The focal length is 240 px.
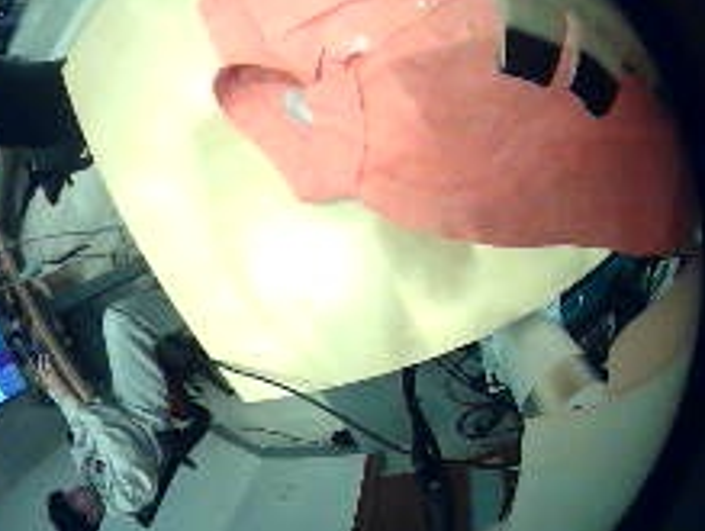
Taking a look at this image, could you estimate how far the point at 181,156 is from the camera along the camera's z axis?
0.222 meters

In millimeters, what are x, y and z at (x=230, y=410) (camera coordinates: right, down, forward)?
(-809, 1076, 1420)

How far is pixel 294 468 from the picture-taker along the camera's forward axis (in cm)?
136.7

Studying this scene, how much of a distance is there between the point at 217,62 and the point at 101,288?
41.12 inches

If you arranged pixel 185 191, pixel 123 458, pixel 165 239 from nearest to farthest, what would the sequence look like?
1. pixel 185 191
2. pixel 165 239
3. pixel 123 458

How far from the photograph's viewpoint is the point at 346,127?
0.197 m

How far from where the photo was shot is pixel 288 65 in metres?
0.166

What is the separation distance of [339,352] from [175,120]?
0.355 meters

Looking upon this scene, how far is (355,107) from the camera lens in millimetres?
190

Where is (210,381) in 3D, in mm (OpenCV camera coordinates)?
(-903, 811, 1332)

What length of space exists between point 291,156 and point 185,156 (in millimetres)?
142

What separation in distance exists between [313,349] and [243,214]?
0.189 m

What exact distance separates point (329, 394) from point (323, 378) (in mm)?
255

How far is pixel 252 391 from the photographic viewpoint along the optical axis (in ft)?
1.095

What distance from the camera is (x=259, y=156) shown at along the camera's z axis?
22.4 centimetres

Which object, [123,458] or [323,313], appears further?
[123,458]

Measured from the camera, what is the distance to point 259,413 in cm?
139.0

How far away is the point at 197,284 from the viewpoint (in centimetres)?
27.9

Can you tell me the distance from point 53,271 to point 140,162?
2.788 m

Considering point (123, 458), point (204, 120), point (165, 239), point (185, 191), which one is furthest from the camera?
point (123, 458)

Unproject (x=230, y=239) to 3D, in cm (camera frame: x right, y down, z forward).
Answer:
(-14.1, -3.1, 25.5)

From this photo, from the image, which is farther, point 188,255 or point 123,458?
point 123,458
